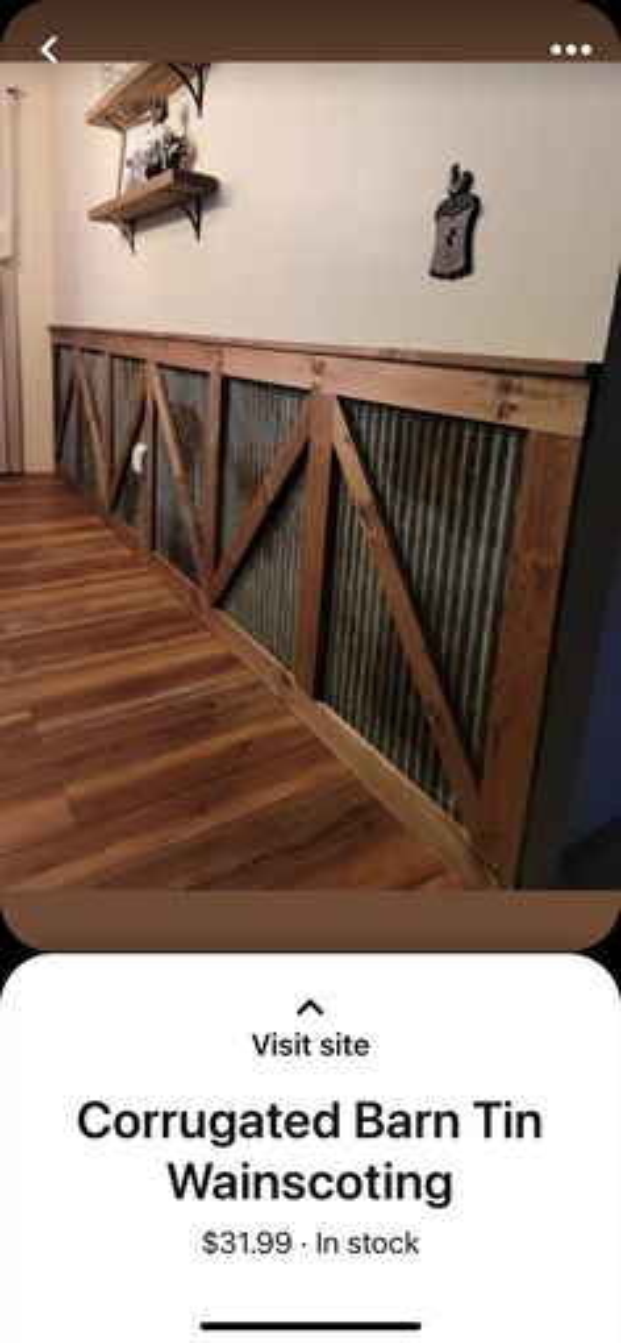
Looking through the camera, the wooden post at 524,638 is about 1.64 metres away.
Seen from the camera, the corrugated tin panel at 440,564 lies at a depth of 1.85 metres.
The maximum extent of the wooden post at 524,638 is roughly 0.76 metres.
